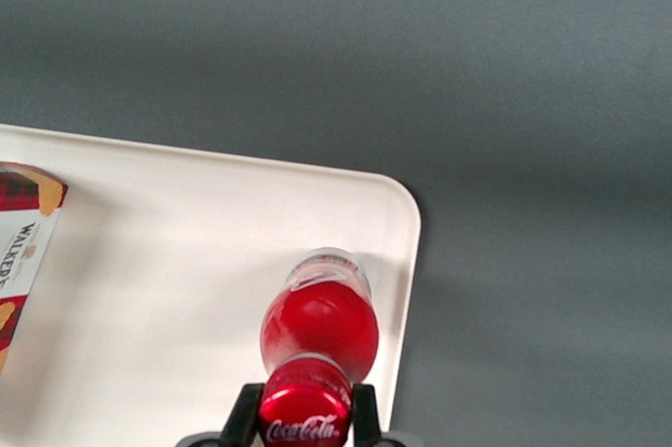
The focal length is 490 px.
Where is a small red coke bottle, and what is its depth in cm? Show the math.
Location: (319, 335)
Edge pixels: (262, 356), (373, 358)
Apparent span = √((373 − 262)² + (358 − 356)²) = 111 px
Physical span ≈ 4.3 cm
Depth = focal length × physical span ÷ apparent span = 490 × 4.3 ÷ 111 = 19.0 cm
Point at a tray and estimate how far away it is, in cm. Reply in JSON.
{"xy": [177, 243], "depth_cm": 35.2}
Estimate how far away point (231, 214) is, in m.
0.348
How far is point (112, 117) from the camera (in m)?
0.351
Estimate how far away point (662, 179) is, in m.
0.328
